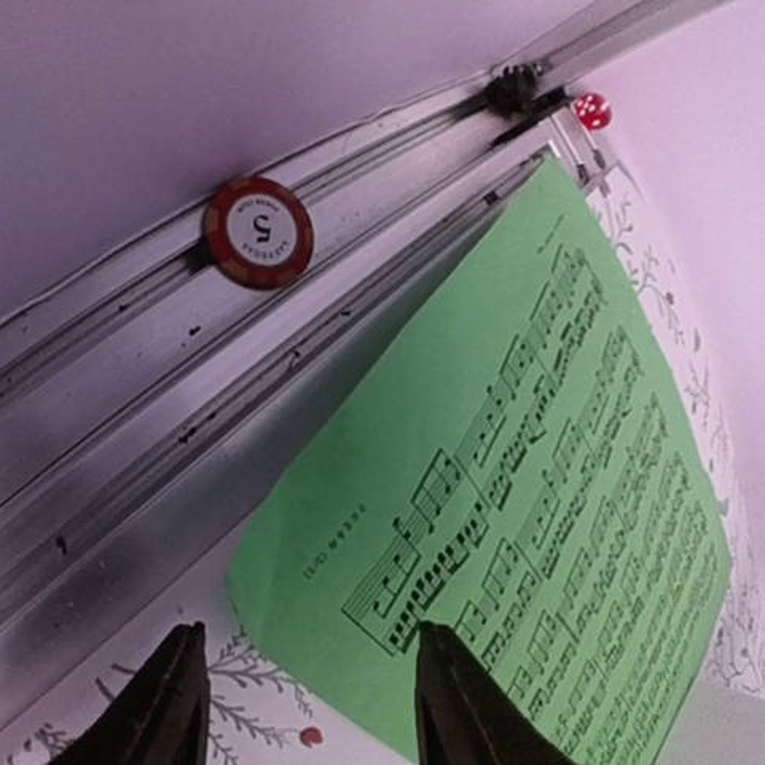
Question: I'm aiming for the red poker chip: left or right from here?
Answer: Left.

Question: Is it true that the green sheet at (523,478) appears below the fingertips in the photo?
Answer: No.

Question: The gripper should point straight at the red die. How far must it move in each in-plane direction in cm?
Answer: 15.6 cm to the right, 11.3 cm up.

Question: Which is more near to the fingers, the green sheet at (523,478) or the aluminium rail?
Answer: The aluminium rail.

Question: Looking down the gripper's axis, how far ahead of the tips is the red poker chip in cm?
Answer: 11.7 cm.

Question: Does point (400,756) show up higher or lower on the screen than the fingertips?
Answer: Lower.

